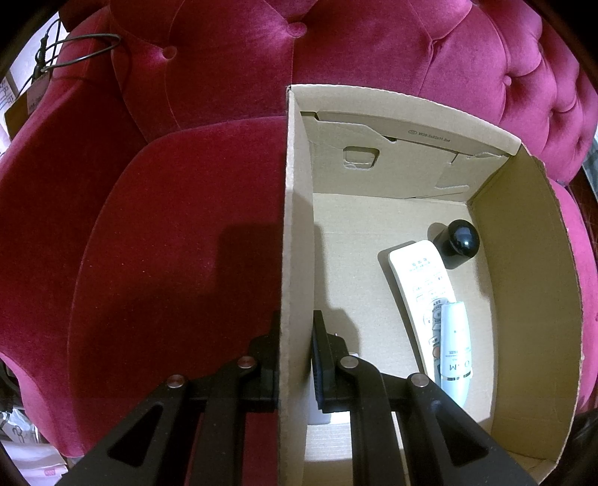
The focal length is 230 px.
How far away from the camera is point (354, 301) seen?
0.586ft

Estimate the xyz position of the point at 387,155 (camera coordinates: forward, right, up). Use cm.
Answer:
(16.4, 7.7, 8.4)

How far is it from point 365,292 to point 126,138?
1.332 feet

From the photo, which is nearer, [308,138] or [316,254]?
[308,138]

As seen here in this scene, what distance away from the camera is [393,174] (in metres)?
0.183

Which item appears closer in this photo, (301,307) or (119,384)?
(301,307)

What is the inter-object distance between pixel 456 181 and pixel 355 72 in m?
0.191

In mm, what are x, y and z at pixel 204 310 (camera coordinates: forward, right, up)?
(179, -74, -44)

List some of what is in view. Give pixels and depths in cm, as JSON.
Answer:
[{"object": "white tube", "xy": [454, 348], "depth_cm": 12.5}, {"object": "black round-topped bottle", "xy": [458, 241], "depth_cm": 15.9}, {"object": "white remote control", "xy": [422, 284], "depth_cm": 15.8}]

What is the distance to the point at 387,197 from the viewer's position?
0.213 metres

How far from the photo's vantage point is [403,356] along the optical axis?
0.158 m

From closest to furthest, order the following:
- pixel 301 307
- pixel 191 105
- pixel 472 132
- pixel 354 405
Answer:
pixel 354 405 → pixel 301 307 → pixel 472 132 → pixel 191 105

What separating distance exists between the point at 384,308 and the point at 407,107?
0.155 m

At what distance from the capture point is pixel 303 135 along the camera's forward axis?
0.428 ft

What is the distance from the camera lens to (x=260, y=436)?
0.136 metres

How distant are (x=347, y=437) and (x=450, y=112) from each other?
0.257m

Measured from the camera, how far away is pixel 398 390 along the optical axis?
0.064 meters

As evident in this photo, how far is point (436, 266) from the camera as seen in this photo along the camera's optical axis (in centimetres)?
16.1
